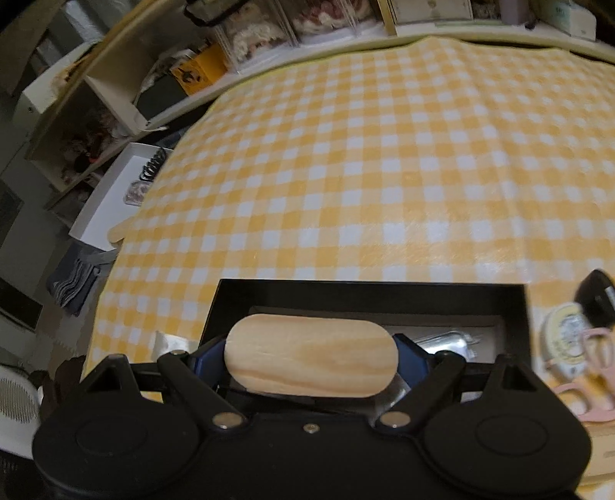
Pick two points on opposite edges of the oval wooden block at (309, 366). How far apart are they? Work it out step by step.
Physical size ≈ 3.5 cm
Edge pixels: (308, 395), (313, 317)
Size in pixels = √((313 - 308)² + (395 - 317)²) = 78 px
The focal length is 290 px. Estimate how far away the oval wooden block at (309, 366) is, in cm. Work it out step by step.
Distance from the camera = focal length × physical size / size in pixels = 290 × 3.5 / 78 = 13.0 cm
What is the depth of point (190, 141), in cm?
44.7
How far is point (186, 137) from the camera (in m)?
0.46
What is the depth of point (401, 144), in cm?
28.1
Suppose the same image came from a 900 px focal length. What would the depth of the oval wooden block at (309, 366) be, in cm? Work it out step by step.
Distance from the camera = focal length × physical size / size in pixels = 900 × 3.5 / 78 = 40.4 cm
